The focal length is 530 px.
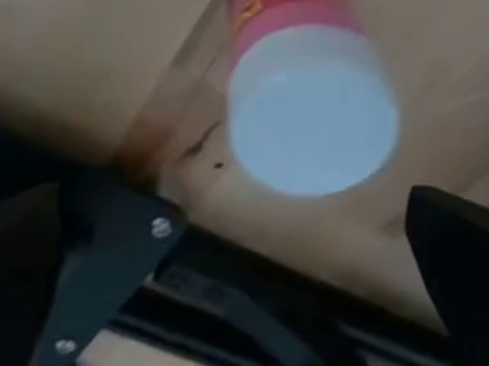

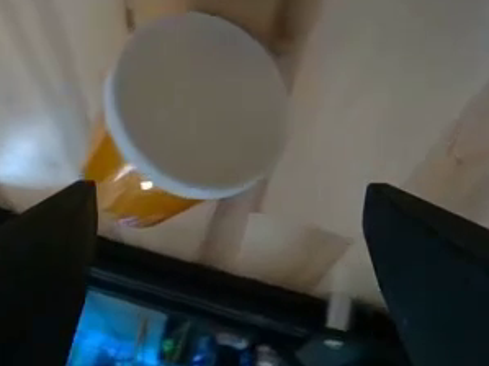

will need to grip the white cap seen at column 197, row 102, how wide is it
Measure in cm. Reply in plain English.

About 4.0 cm across.

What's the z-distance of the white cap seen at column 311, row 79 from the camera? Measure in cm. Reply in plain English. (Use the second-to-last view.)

11.4 cm.

